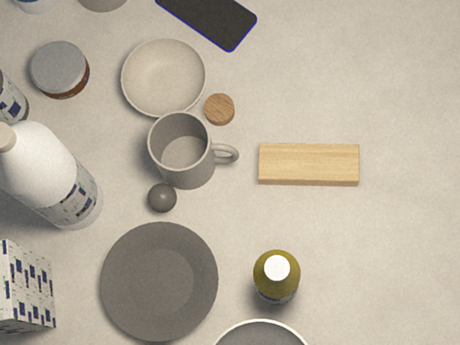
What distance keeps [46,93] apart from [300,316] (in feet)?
1.63

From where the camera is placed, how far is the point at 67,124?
1.12m

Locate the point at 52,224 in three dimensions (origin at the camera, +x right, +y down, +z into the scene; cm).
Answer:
(-25.9, 7.6, 107.8)

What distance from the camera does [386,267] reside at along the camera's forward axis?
1.03m

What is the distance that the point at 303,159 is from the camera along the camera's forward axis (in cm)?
104.6

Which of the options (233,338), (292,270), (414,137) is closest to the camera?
(292,270)

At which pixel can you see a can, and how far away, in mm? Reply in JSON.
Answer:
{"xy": [60, 70], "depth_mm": 1104}

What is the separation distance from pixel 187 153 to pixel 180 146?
0.02 m

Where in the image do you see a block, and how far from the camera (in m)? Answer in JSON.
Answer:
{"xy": [308, 164], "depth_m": 1.044}

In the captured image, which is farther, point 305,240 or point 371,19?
point 371,19

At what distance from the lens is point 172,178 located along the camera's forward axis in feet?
3.37

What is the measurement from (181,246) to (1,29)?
0.46 metres

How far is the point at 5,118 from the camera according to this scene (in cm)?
107.4

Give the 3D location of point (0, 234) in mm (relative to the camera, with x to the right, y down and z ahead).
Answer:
(-334, 90, 1078)

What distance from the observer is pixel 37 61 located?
1110 millimetres

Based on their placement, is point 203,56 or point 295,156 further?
point 203,56

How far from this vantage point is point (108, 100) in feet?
3.69

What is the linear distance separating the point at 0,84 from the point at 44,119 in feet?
0.40

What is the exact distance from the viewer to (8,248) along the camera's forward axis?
2.910ft
